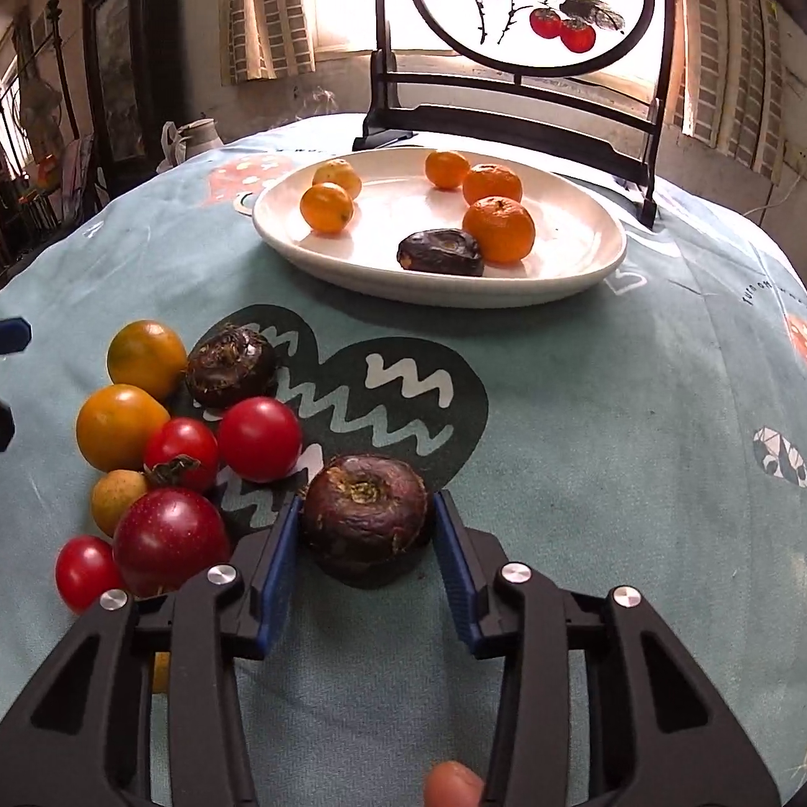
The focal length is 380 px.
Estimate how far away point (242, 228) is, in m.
0.27
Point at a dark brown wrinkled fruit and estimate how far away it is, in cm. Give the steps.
Position in the image: (363, 514)
Opposite edges: (300, 521), (424, 521)
Span in the image = 424 - 300 = 124 px
Actual span: about 3.6 cm
Distance from the camera = focal length * actual span / span in the image = 380 * 3.6 / 124 = 11.0 cm
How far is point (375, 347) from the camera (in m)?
0.17
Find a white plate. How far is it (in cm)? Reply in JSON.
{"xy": [580, 244], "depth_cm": 22.2}
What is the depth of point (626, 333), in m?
0.17
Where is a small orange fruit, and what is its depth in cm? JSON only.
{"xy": [498, 222], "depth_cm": 18.8}
